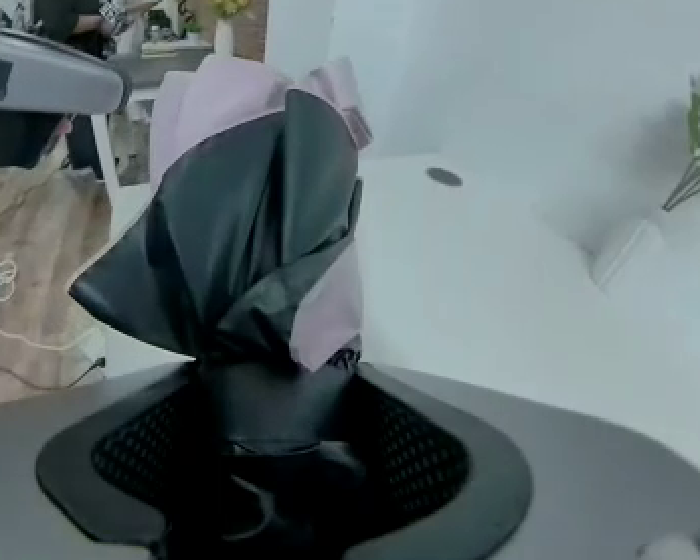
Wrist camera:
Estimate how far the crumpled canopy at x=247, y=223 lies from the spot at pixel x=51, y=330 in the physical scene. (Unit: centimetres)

roughly 127.1 centimetres

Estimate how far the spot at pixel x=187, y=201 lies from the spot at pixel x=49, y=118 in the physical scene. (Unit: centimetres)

roughly 13.2 centimetres

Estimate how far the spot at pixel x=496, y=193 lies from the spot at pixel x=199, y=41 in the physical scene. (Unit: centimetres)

roughly 267.9 centimetres

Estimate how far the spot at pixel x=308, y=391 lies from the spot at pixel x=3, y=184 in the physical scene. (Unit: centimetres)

roughly 252.7 centimetres

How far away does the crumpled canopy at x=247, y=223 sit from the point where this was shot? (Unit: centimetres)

roughly 8.9 centimetres

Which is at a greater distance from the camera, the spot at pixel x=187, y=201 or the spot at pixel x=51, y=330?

the spot at pixel x=51, y=330

